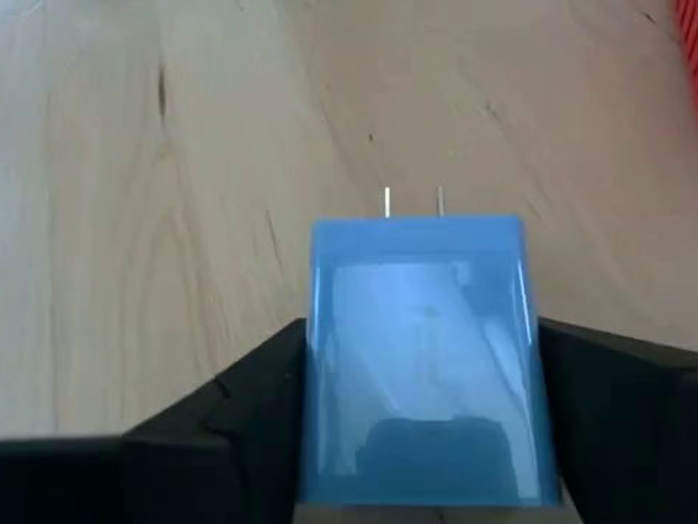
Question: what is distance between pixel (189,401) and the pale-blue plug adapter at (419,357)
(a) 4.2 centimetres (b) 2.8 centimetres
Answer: a

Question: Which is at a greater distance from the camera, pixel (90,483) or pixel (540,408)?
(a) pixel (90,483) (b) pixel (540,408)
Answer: b

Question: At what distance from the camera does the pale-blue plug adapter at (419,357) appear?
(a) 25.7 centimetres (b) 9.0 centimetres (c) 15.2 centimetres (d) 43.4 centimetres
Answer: b

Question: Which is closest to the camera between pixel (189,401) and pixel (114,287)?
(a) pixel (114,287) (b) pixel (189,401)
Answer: b

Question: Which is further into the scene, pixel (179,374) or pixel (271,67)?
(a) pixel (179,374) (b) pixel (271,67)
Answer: b

